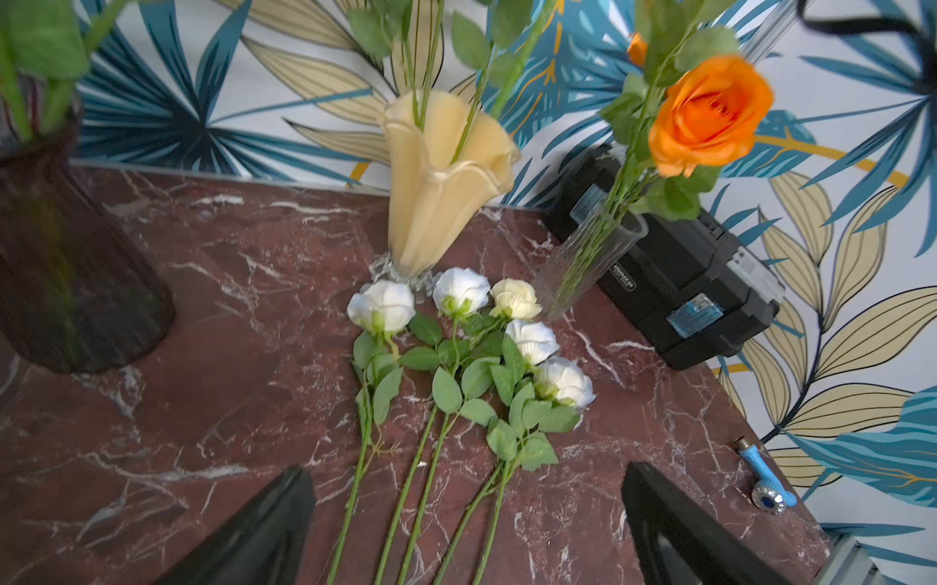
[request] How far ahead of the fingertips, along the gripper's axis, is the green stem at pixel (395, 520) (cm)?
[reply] About 12.5 centimetres along the axis.
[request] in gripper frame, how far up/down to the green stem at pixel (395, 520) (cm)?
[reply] It's 23.8 centimetres down in the gripper's frame.
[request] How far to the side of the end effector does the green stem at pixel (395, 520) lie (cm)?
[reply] 6.9 centimetres left or so.
